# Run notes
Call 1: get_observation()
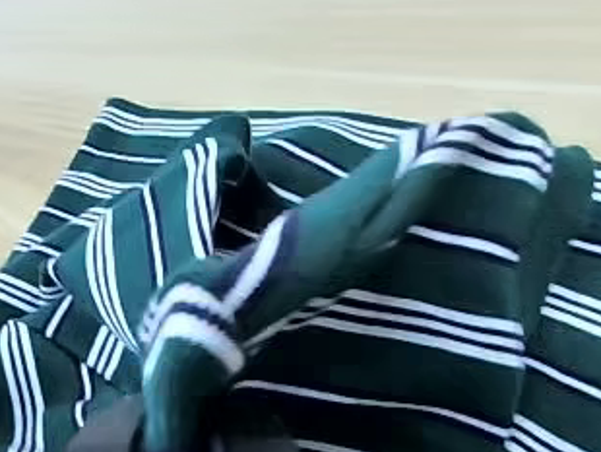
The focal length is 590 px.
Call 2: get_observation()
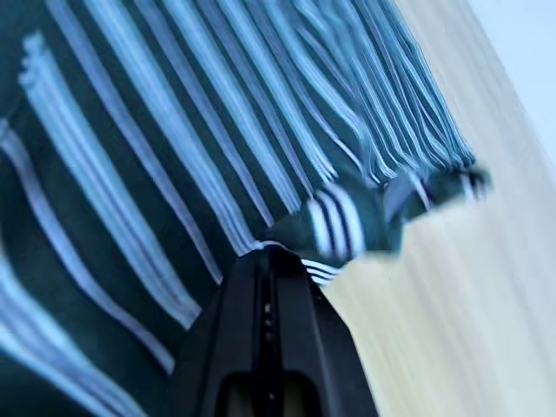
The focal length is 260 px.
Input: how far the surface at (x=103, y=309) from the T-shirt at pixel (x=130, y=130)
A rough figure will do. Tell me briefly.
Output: That's roughly 77 millimeters.
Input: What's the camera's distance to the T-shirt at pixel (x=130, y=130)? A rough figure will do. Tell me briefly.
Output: It's roughly 120 millimeters from the lens.
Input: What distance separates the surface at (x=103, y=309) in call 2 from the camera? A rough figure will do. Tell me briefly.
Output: The surface at (x=103, y=309) in call 2 sits about 100 millimeters away.
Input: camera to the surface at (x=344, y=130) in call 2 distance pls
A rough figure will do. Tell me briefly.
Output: Roughly 178 millimeters from the viewpoint.
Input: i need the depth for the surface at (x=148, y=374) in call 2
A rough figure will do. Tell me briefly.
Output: About 98 millimeters.
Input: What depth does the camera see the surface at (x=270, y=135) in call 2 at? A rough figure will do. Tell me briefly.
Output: Its depth is about 147 millimeters.
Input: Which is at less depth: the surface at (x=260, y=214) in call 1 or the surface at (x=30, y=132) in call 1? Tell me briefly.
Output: Should be the surface at (x=260, y=214) in call 1.
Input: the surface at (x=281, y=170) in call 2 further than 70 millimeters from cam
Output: Yes.
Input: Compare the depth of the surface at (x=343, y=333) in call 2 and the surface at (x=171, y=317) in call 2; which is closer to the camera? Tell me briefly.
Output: Pretty sure it's the surface at (x=343, y=333) in call 2.
